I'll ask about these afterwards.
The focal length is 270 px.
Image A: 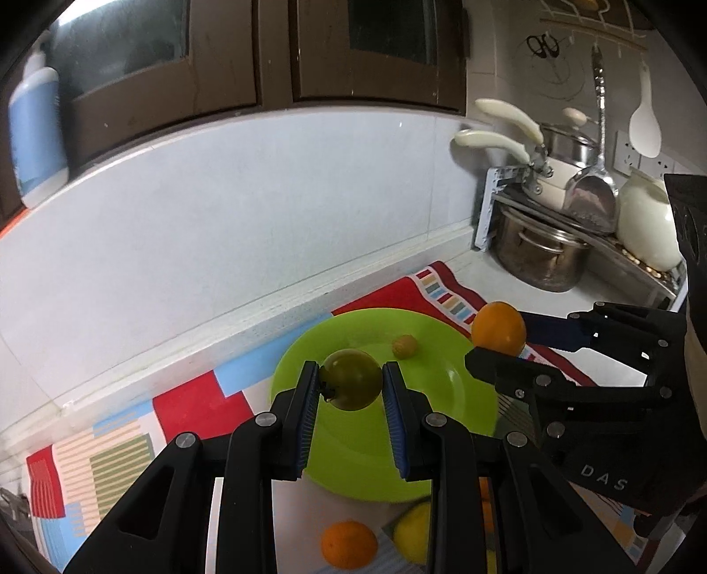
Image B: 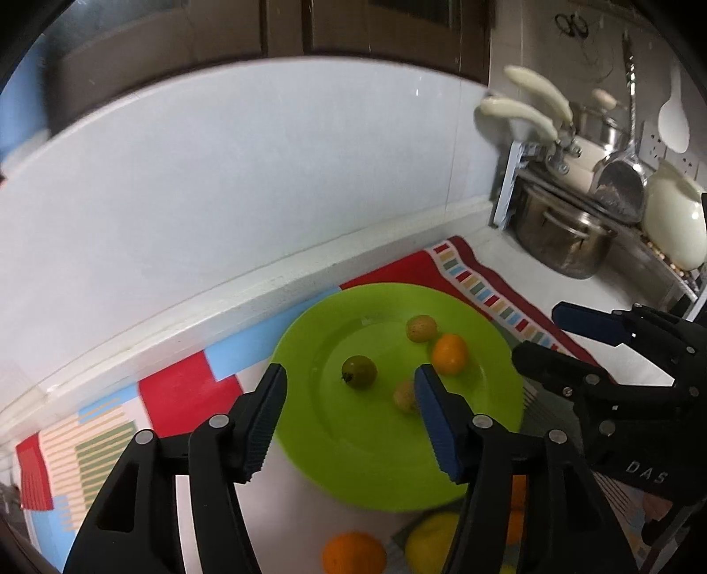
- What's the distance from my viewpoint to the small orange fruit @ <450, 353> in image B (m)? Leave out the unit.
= 0.219
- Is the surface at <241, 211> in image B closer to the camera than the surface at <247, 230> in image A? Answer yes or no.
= yes
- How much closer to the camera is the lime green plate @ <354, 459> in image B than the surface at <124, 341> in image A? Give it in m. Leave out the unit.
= 0.034
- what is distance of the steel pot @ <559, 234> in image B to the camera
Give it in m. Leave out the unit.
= 0.311
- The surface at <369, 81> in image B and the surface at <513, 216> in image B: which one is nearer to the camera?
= surface at <369, 81> in image B
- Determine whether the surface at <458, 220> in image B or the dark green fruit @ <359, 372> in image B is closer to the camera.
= dark green fruit @ <359, 372> in image B
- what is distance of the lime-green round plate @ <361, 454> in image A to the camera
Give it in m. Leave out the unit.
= 0.205
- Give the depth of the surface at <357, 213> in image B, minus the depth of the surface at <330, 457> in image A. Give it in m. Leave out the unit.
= 0.084
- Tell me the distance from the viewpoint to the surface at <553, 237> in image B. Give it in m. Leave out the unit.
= 0.323
